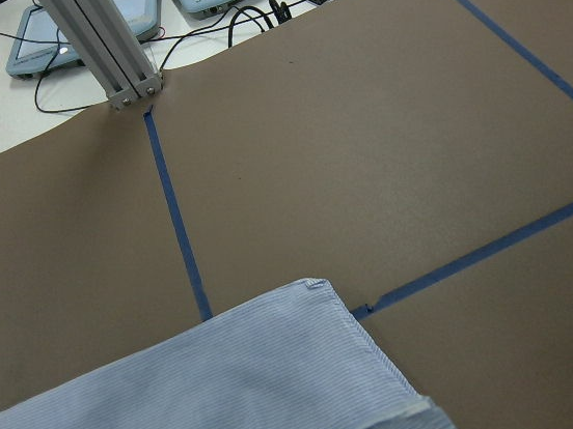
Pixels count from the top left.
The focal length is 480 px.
The surface at (482, 167) lies at roughly 42.8cm from the camera.
Taking depth into account, the surface at (287, 416) and the surface at (316, 92) are 34.0cm apart.
The segment joining the surface at (65, 218) and the surface at (392, 241) has a length of 35.2cm.
The surface at (482, 167) and the surface at (295, 22) sit about 32.6cm from each other.
The surface at (65, 218) appears at a camera distance of 52.9cm.
